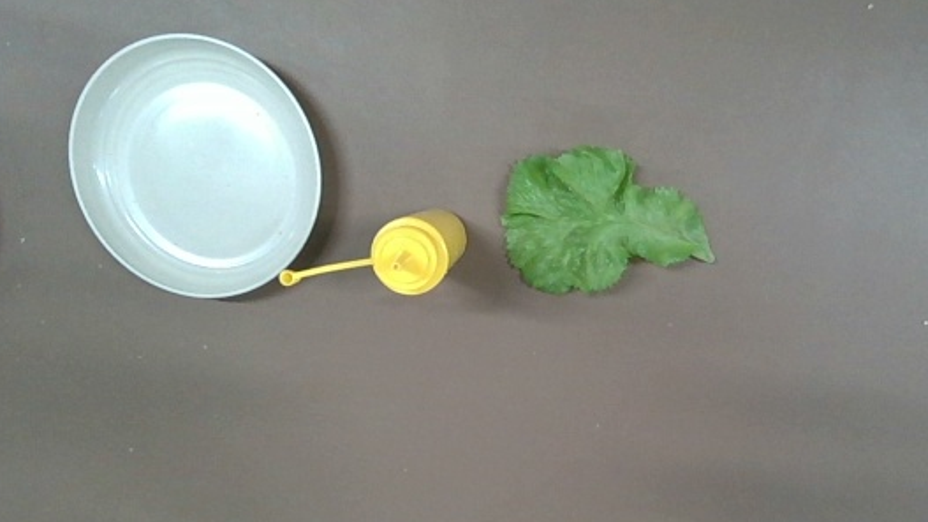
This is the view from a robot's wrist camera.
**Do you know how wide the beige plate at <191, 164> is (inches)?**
7.9

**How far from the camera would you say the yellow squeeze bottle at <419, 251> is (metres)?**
0.408

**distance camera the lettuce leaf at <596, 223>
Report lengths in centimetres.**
53.8

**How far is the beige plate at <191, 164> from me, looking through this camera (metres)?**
0.544

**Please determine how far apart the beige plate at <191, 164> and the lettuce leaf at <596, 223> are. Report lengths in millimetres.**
328

